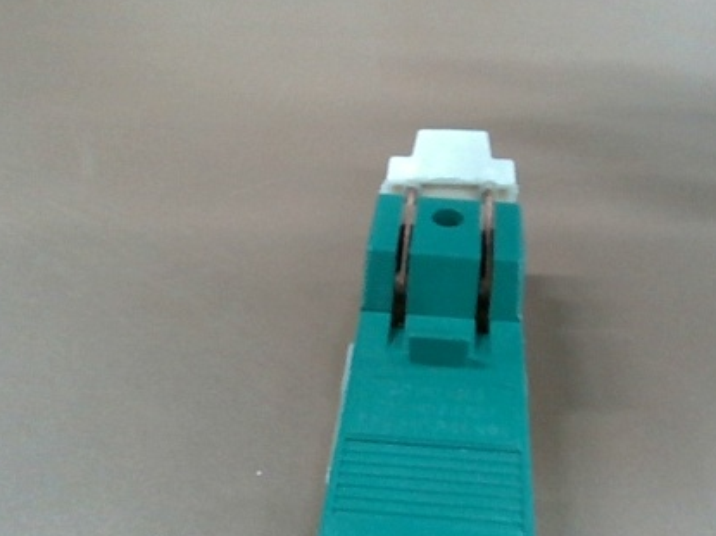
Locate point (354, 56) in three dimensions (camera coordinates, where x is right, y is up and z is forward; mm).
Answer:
(-1, 122, 400)

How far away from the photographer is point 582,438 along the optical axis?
0.587 feet

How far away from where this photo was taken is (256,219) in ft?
0.88

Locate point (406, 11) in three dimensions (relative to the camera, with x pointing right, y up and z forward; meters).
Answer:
(0.033, 0.170, 0.459)

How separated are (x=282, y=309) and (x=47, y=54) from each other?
0.27 meters

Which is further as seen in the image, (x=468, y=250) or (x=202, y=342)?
(x=202, y=342)

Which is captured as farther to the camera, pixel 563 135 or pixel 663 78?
pixel 663 78

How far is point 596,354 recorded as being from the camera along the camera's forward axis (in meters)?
0.20

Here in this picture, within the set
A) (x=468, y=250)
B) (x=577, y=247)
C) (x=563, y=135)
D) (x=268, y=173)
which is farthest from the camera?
(x=563, y=135)

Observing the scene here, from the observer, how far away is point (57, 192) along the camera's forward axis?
0.29m

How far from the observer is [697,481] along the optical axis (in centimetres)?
16.6

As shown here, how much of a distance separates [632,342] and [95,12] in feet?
1.32

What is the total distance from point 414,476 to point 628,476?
0.235 ft

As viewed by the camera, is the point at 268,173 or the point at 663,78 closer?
the point at 268,173

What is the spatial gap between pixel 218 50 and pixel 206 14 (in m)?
0.07

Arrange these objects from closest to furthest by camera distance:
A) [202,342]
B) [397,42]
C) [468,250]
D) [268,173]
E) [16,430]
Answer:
[468,250], [16,430], [202,342], [268,173], [397,42]

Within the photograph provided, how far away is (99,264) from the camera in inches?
9.75

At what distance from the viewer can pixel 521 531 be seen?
0.402 feet

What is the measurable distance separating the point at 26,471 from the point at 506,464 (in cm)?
12.6

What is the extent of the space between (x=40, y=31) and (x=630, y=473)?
1.378 ft

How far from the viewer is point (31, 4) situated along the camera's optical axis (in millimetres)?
472

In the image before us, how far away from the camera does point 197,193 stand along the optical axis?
0.930ft

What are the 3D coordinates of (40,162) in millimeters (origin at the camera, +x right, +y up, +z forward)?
(-136, 45, 305)
